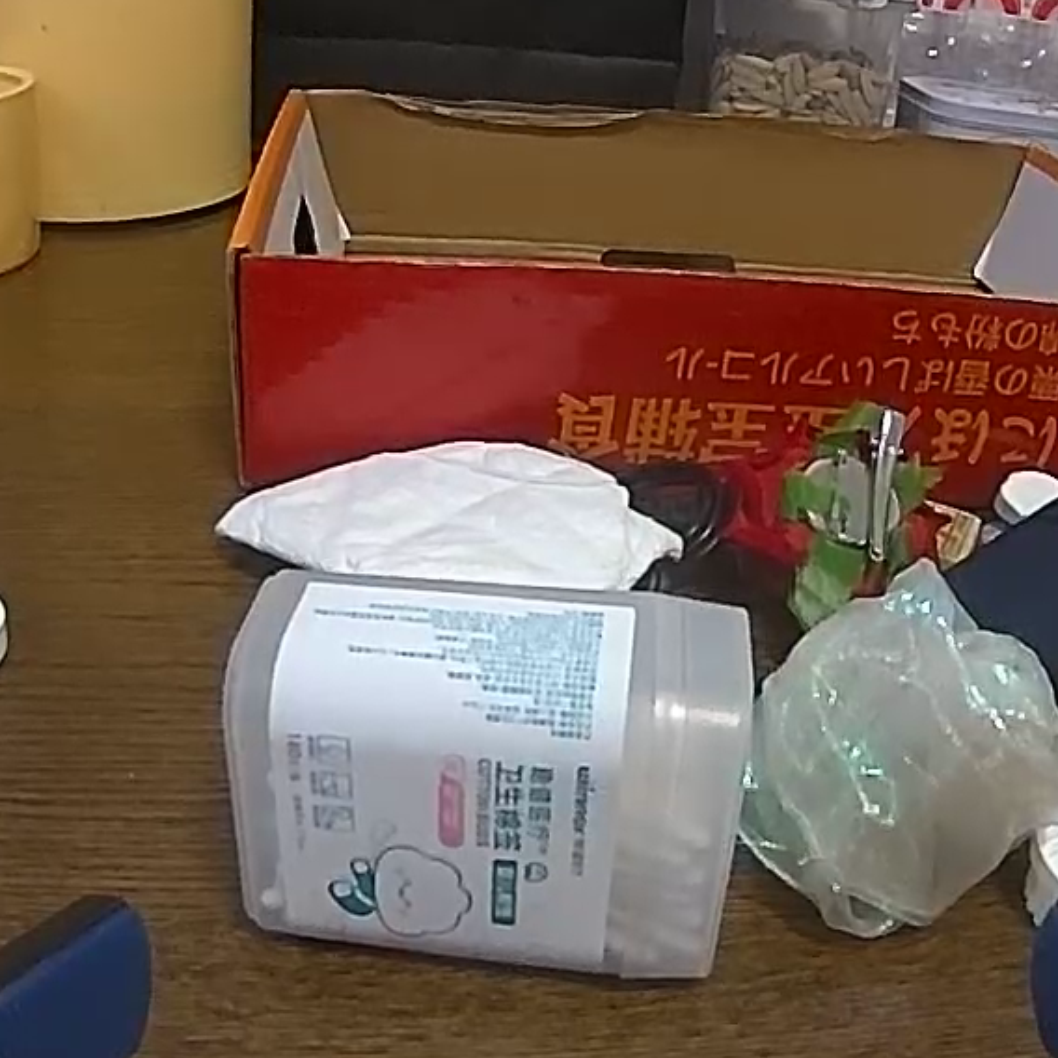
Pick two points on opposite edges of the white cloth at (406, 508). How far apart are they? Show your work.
True size: about 10.7 cm
Opposite edges: (240, 499), (657, 522)
Apparent size = sqrt((657 - 240)^2 + (522 - 499)^2) = 418 px
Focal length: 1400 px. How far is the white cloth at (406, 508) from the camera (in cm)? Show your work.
Distance from the camera = focal length * true size / apparent size = 1400 * 10.7 / 418 = 35.8 cm
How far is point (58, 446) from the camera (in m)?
0.40
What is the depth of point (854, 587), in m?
0.33
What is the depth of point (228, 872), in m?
0.25
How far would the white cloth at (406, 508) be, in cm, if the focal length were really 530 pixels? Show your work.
Distance from the camera = focal length * true size / apparent size = 530 * 10.7 / 418 = 13.6 cm
